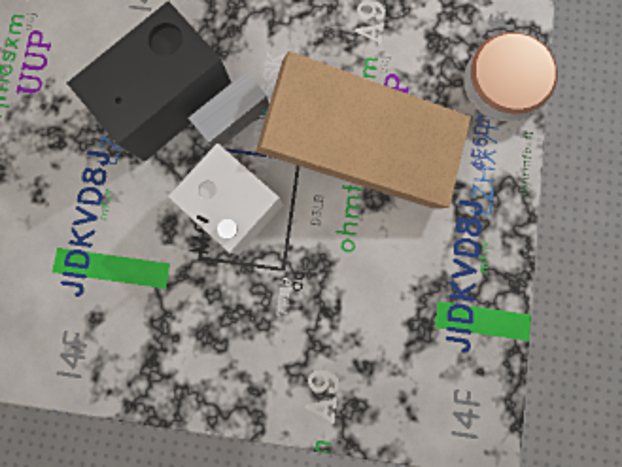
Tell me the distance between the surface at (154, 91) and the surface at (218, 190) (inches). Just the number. 4.2
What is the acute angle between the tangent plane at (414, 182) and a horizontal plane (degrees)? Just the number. 16
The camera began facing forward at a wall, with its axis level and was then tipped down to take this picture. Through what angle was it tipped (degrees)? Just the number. 86
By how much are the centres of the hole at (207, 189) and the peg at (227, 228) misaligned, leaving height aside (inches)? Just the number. 1.6
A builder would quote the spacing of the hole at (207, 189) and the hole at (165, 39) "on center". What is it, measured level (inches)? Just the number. 5.6
